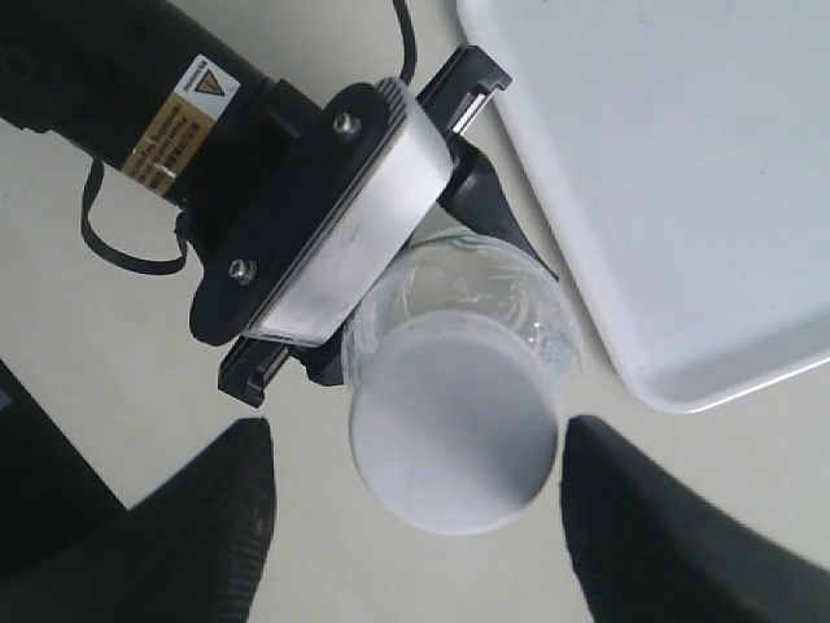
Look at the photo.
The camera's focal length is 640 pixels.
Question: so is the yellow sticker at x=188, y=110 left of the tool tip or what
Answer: Yes

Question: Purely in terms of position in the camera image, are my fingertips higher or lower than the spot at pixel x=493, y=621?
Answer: Higher

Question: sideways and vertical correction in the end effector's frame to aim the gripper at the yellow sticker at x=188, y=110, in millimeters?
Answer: left 69, then up 55

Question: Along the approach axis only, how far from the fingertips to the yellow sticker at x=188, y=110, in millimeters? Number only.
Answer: 103

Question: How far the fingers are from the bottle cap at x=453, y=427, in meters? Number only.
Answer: 0.011

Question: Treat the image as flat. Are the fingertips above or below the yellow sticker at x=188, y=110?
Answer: Below

